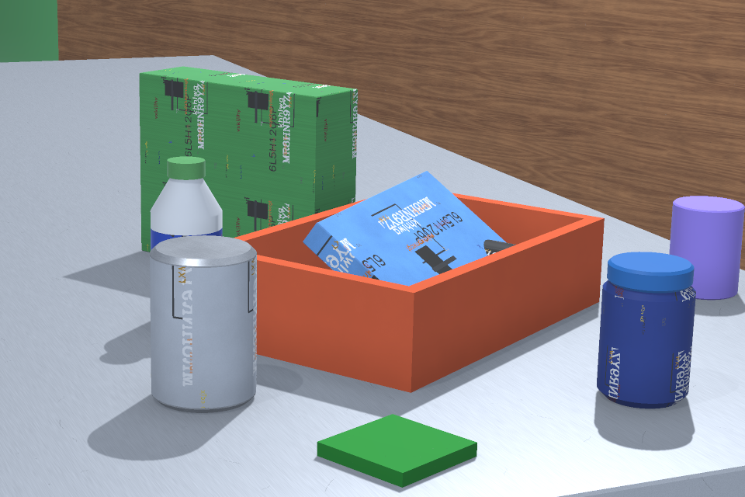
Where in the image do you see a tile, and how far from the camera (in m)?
[396,450], 1.022 m

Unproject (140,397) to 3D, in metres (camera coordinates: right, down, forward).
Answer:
(-0.164, 0.106, 1.133)

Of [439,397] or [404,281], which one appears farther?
[404,281]

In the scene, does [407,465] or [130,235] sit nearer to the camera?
[407,465]

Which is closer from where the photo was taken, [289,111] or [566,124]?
[289,111]

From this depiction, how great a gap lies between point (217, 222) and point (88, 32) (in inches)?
212.69

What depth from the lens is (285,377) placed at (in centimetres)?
118.4

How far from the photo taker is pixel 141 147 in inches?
59.24

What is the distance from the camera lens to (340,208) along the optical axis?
1.391 metres

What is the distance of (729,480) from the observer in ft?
3.382

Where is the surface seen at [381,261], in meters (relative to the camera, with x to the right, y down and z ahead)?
(0.007, 0.010, 1.241)

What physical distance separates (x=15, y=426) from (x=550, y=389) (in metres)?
0.383

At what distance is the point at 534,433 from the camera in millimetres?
1083

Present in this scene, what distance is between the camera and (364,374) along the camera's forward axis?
1.178 m

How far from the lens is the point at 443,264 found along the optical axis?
1295mm

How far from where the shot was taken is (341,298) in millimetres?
1177

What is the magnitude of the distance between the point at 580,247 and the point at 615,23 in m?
3.683

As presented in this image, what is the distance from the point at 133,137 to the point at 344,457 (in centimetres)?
114.9
